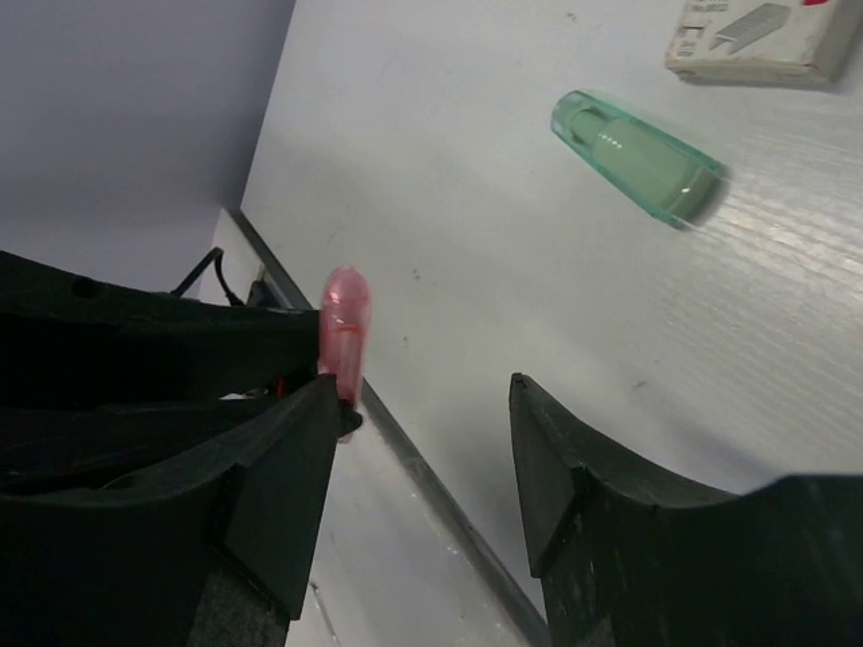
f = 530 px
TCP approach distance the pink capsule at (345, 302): 0.009m
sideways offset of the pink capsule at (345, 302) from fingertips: Left: 0.019m
